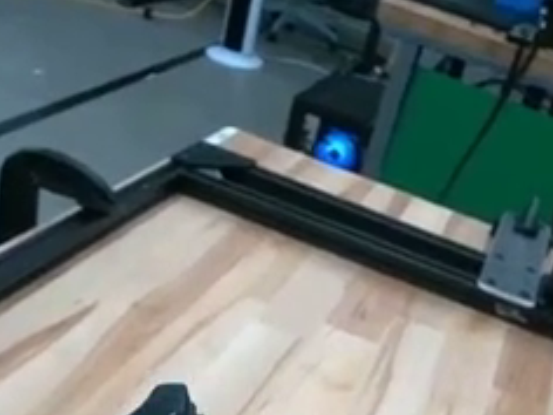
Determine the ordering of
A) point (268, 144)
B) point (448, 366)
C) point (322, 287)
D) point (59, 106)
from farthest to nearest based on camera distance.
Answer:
point (59, 106) > point (268, 144) > point (322, 287) > point (448, 366)

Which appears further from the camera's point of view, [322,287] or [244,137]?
[244,137]

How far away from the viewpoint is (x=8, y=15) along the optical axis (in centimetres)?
393.1

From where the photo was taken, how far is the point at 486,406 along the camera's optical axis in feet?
1.714

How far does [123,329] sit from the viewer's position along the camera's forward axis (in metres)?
0.516

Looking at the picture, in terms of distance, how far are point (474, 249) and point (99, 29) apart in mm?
3644

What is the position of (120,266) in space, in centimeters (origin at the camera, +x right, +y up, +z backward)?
(-11.7, -4.6, -58.8)

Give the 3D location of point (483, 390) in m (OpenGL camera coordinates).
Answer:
(0.153, -0.135, -0.540)

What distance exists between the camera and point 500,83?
188.8cm

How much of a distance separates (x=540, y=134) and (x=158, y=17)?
3.169 meters

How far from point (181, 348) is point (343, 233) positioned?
226 millimetres

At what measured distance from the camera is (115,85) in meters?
3.416

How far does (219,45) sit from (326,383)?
12.786 feet

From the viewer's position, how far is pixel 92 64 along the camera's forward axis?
360.0 centimetres

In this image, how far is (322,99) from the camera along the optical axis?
7.415ft

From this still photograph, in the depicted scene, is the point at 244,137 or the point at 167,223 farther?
the point at 244,137

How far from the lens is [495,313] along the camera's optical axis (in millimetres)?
640

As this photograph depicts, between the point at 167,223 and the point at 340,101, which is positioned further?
the point at 340,101

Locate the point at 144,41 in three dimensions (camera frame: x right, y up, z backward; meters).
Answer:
(-0.665, 0.837, -4.067)

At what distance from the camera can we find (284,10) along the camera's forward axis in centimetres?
483.2

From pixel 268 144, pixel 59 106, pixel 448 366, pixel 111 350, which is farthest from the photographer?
pixel 59 106

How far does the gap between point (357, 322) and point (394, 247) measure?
118 mm

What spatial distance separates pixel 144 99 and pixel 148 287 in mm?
2841
